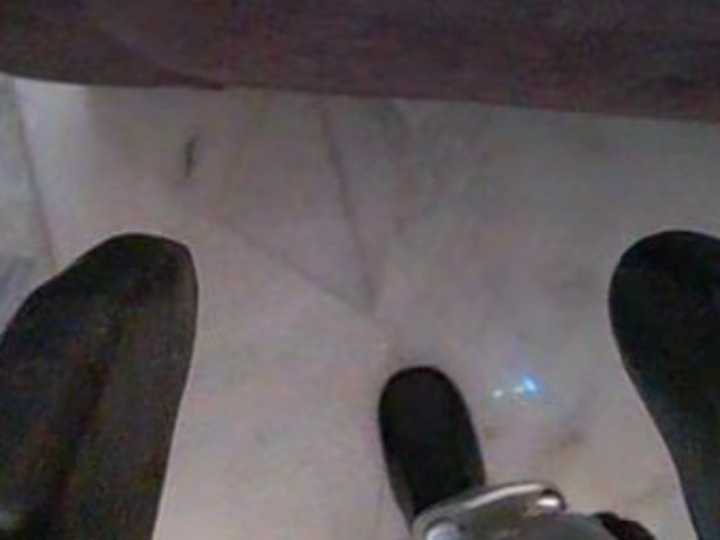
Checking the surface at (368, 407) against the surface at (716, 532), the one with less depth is the surface at (716, 532).
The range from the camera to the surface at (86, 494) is 66 millimeters.
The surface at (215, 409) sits 669 millimeters from the camera.
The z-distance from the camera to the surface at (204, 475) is 668 millimeters.
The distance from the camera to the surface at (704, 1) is 285 millimeters.
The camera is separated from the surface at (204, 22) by 325 millimeters.
